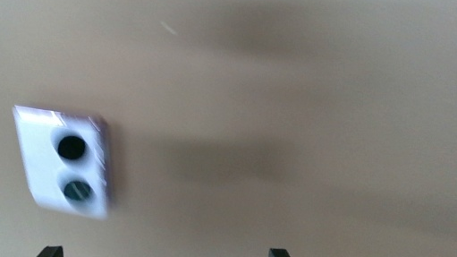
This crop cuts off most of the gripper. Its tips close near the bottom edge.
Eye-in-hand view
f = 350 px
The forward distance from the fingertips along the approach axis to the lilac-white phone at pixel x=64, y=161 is 12.1 centimetres.
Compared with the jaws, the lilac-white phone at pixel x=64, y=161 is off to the left.
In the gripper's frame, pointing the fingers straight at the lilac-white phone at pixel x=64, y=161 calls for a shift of 9.1 centimetres left and 2.2 centimetres up.
